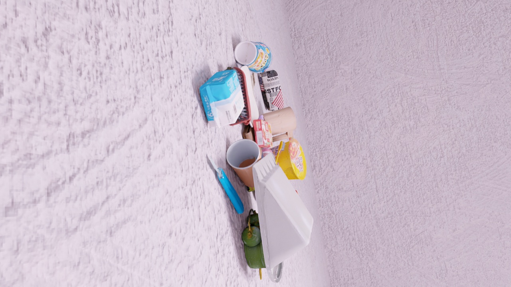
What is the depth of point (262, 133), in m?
1.054
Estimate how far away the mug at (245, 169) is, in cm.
87.6
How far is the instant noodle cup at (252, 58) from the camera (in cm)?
110.8
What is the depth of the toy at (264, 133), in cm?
118.5
